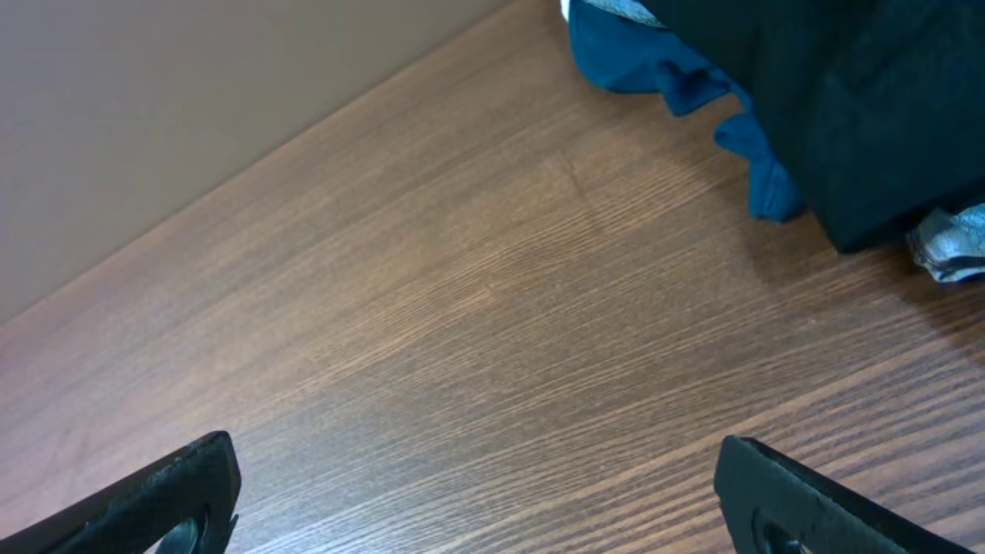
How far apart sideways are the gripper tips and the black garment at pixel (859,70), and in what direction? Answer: Probably 0.142 m right.
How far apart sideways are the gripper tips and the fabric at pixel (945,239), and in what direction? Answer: Probably 0.165 m right.
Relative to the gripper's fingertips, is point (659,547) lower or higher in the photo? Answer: Point (659,547) is lower in the photo.
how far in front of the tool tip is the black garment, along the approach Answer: Close to 0.135 m.
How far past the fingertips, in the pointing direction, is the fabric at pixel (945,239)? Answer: Around 0.098 m to go.
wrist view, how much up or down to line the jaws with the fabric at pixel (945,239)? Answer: 0.009 m up.
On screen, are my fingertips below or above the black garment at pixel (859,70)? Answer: In the picture, the fingertips are below the black garment at pixel (859,70).
